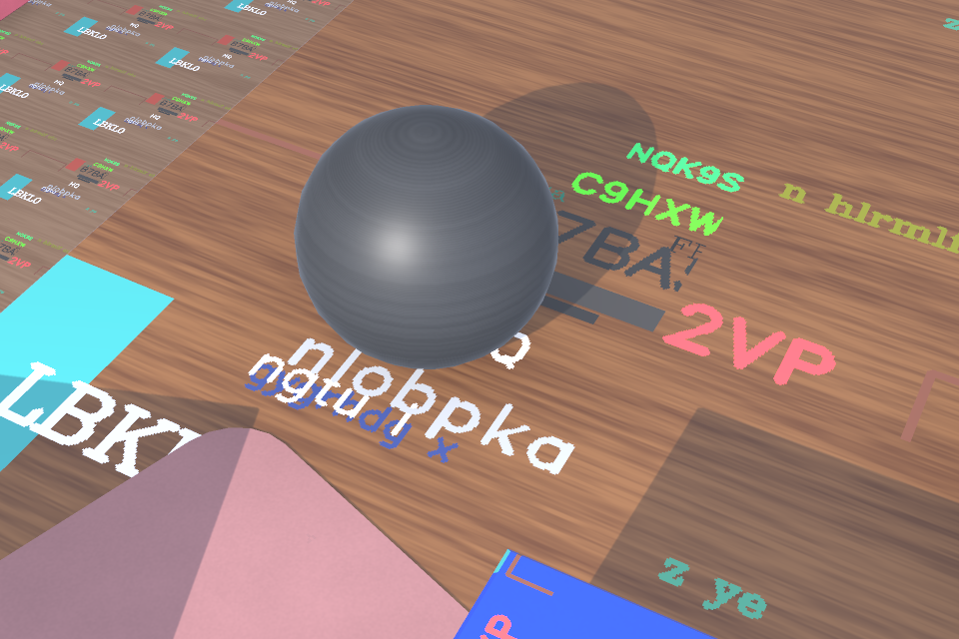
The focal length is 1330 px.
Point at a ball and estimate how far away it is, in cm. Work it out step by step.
Position in the image: (427, 237)
Opposite edges: (426, 105), (426, 368)
Apparent span = 368 - 105 = 263 px
Actual span ≈ 5.5 cm
Depth = focal length · actual span / apparent span = 1330 · 5.5 / 263 = 27.8 cm
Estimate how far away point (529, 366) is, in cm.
30.0
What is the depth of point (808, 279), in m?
0.32
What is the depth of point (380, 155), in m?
0.27
